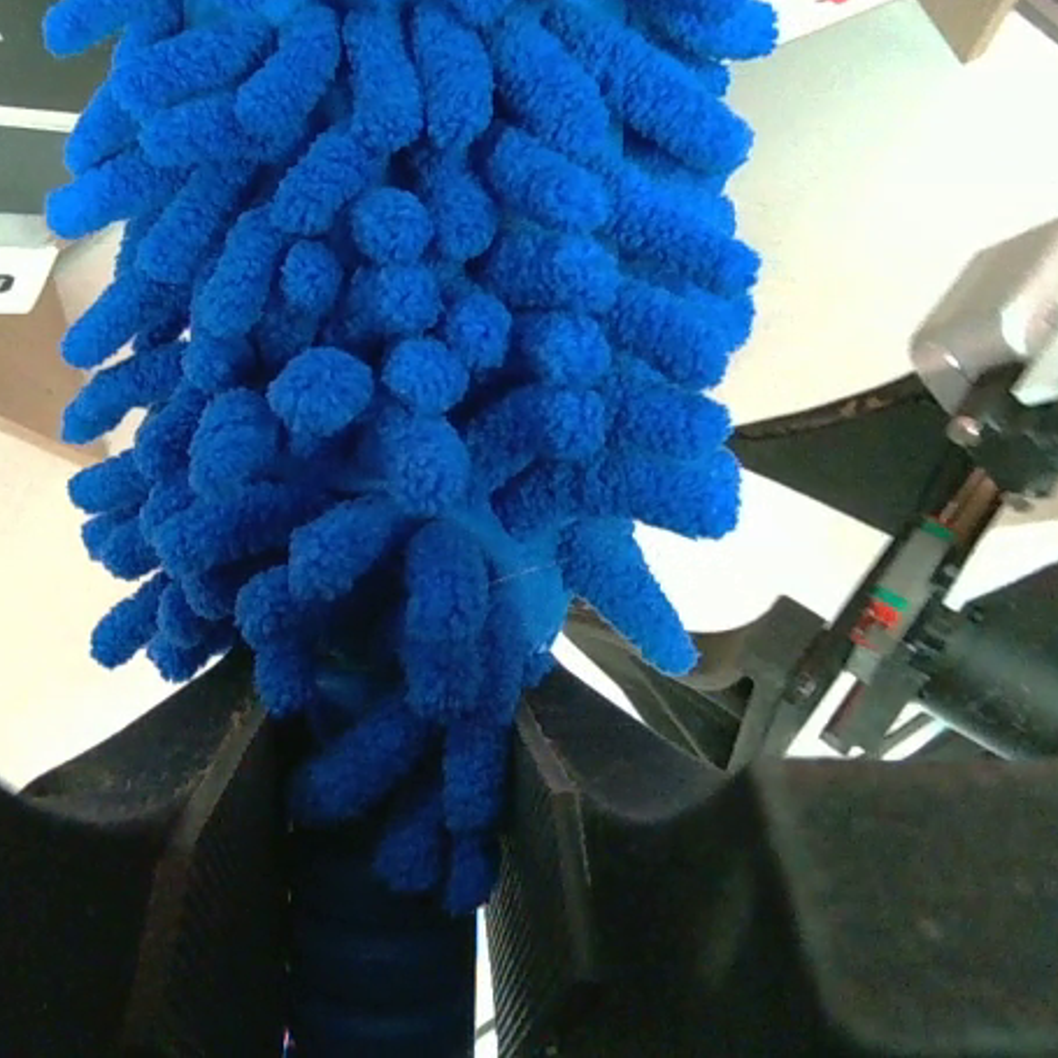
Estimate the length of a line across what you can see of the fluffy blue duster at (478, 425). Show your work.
True span ≈ 8.9 cm
Opposite edges: (66, 425), (726, 425)
Apparent span = 726 - 66 = 660 px
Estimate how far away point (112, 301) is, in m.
0.118
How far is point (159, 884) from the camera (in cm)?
5.1
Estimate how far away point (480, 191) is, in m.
0.102
